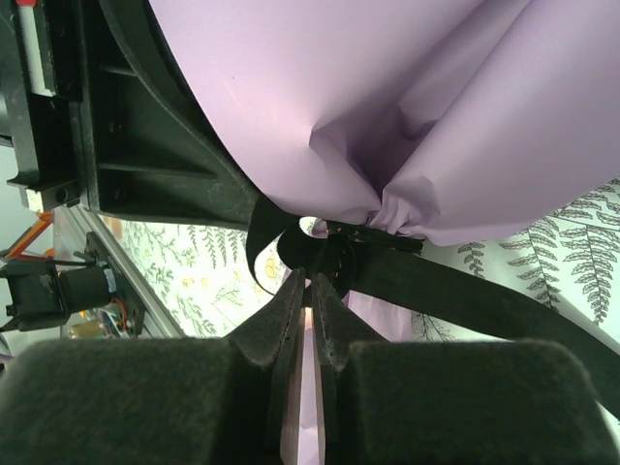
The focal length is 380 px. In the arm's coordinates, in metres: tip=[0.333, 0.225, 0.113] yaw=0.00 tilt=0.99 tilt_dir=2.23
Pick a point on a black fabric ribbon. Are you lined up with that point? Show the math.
Black fabric ribbon: pixel (371, 262)
Spot straight below the gripper: (389, 256)
Gap right in the picture ~ -0.008 m
Gap up in the picture ~ -0.003 m
Picture right, in the arm's axes = (cos(yaw), sin(yaw)) = (cos(0.00), sin(0.00)) = (1.000, 0.000)
Picture up, in the arm's axes = (-sin(yaw), cos(yaw)) = (0.000, 1.000)
Move = gap right * picture right + gap up * picture up = -0.008 * (1.000, 0.000) + (-0.003) * (0.000, 1.000) = (-0.008, -0.003) m
Goal = tip + move = (0.333, 0.225) + (-0.008, -0.003) = (0.325, 0.222) m
Distance to move = sqrt((-0.008)**2 + (-0.003)**2) = 0.009 m
Lined up (within 0.02 m)? 0.009 < 0.02, so yes
